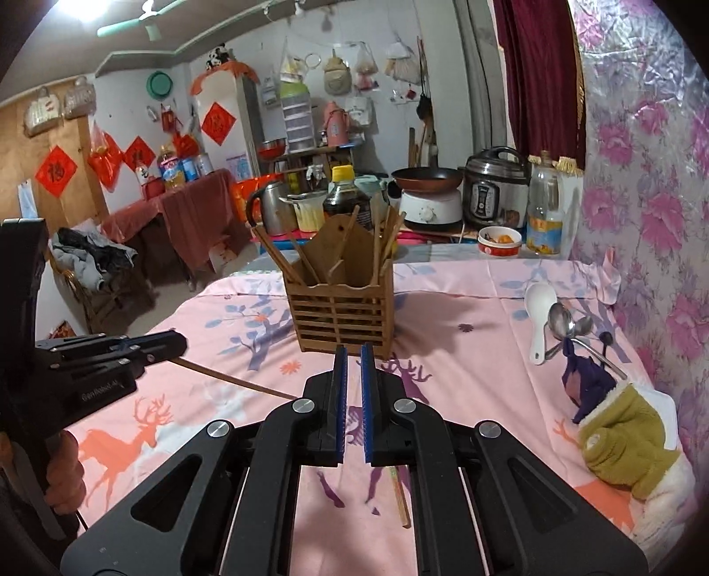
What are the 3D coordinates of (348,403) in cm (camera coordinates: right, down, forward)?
(-0.8, 14.8, 31.2)

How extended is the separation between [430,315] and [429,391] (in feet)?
0.552

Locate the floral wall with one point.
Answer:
(656, 222)

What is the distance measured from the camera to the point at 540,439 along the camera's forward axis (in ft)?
0.683

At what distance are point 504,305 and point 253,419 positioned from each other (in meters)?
0.450

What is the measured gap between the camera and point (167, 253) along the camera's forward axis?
2157 millimetres

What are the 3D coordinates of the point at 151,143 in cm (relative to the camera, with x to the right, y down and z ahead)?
(-207.1, -142.6, 192.6)

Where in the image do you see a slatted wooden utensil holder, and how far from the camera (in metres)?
[341,319], 0.378 metres

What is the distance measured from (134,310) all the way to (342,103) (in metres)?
2.486

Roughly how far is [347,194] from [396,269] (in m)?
0.276

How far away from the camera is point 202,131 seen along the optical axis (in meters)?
2.043

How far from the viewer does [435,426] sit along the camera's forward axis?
0.223 feet

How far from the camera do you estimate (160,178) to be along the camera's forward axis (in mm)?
1351

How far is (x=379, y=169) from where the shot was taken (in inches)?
91.06

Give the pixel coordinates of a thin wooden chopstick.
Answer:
(239, 382)

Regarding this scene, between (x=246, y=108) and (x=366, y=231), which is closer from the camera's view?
(x=366, y=231)

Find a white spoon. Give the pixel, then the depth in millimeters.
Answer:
(539, 306), 404 millimeters

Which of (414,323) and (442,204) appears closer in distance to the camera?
(414,323)

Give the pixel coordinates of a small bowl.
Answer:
(499, 242)

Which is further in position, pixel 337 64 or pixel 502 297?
pixel 337 64

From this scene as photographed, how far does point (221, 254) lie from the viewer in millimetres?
2019

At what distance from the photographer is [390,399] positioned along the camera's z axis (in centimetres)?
8.6
